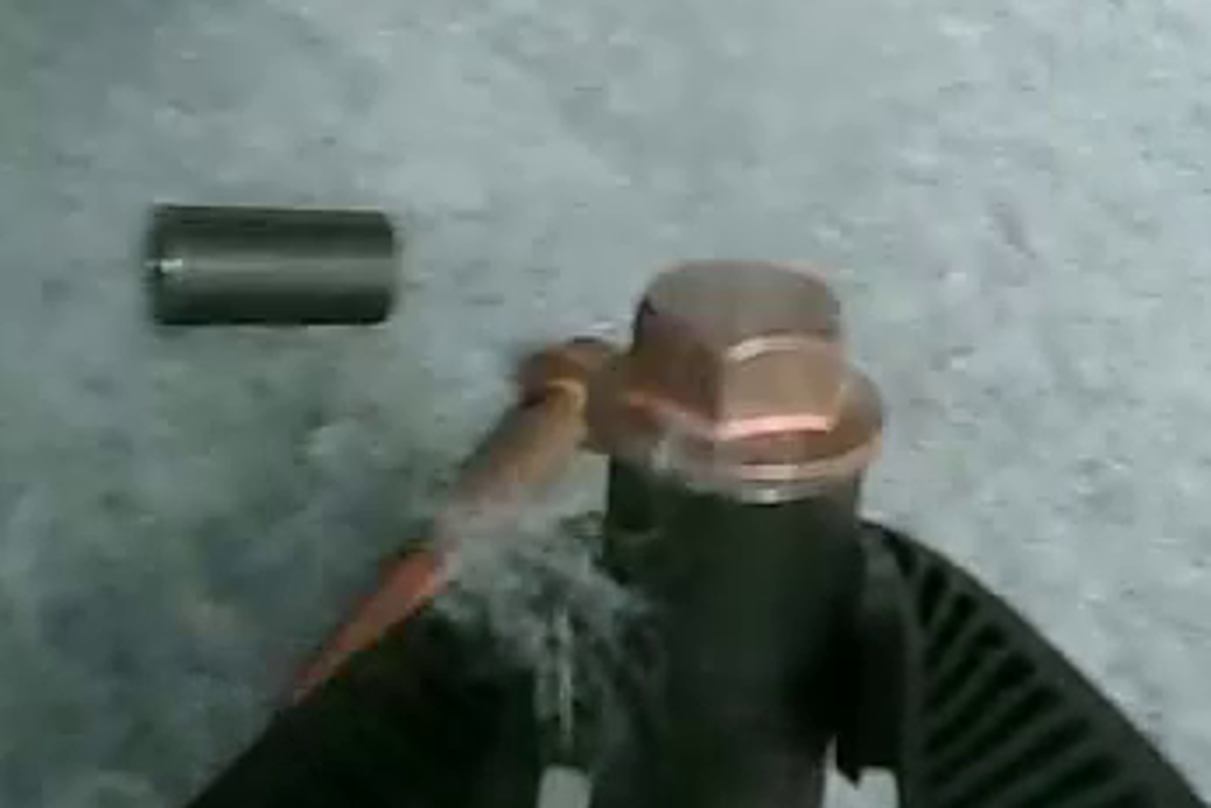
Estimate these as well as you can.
Looking at this picture, how long is the loose black sleeve at pixel 274,271, in cm? Return JSON.
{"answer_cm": 3.5}
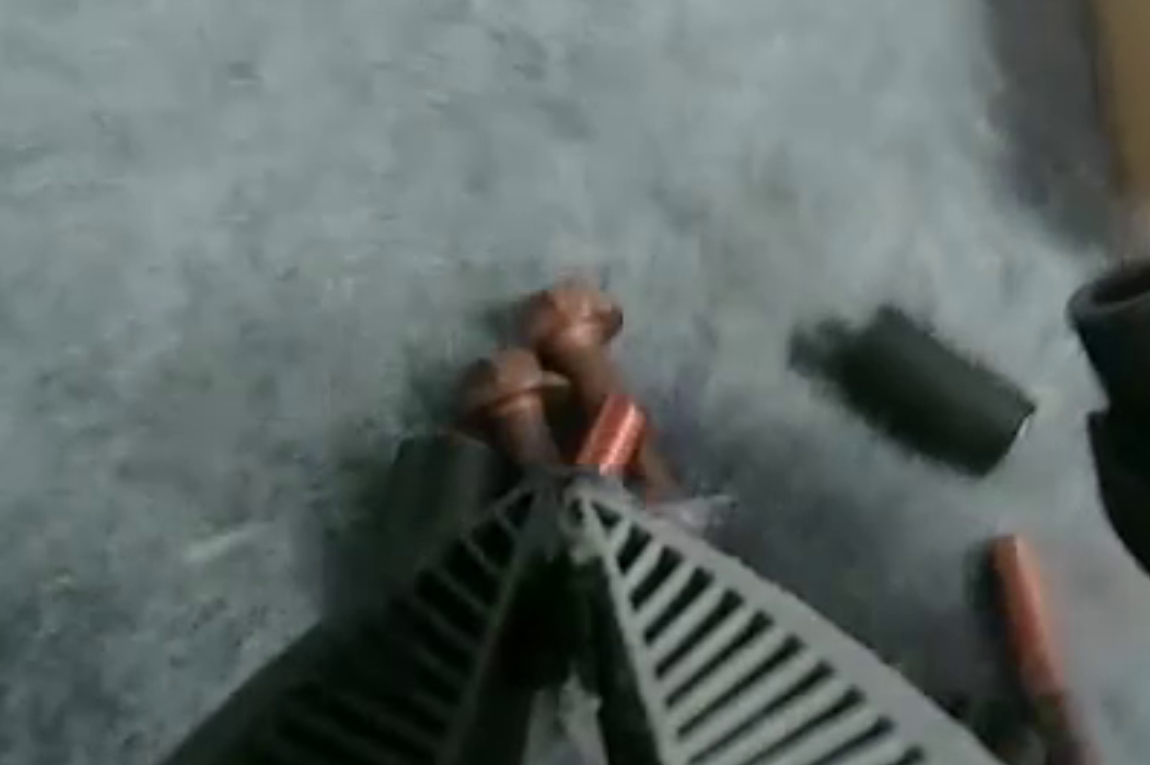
Looking at this picture, how long is the spare sleeve at pixel 934,389, in cm? Return JSON.
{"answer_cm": 3.8}
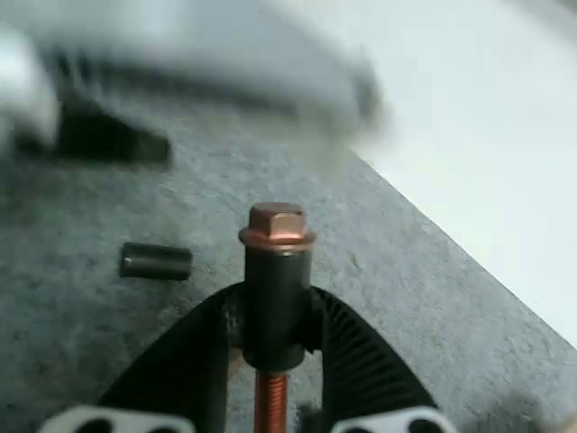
Looking at this picture, how long is the loose sleeve at pixel 155,262, in cm? Return JSON.
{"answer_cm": 3.4}
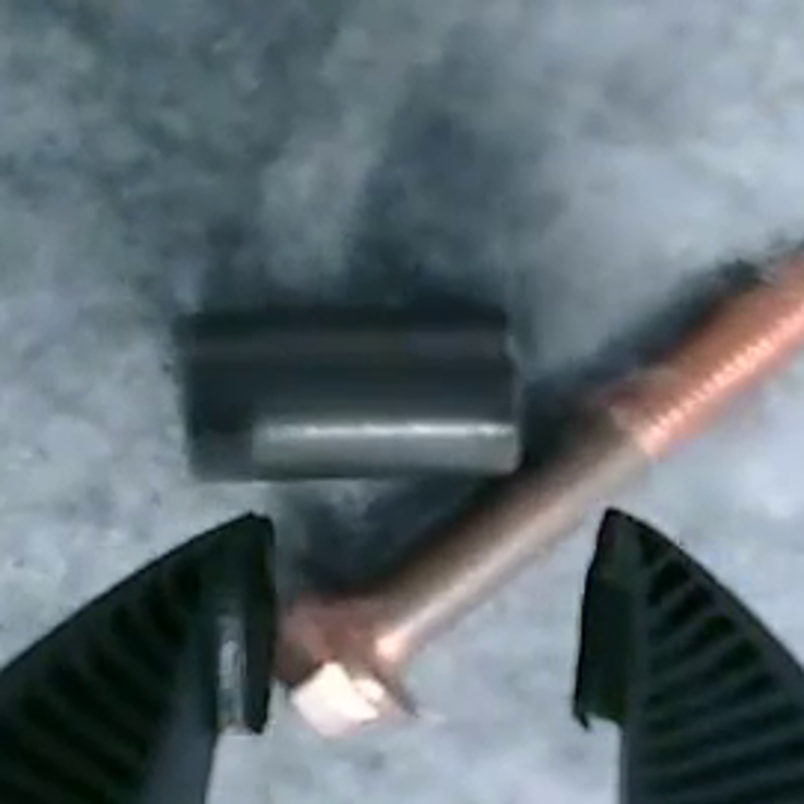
Looking at this picture, how long is the black sleeve at pixel 351,396, in cm? Return JSON.
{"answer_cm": 3.4}
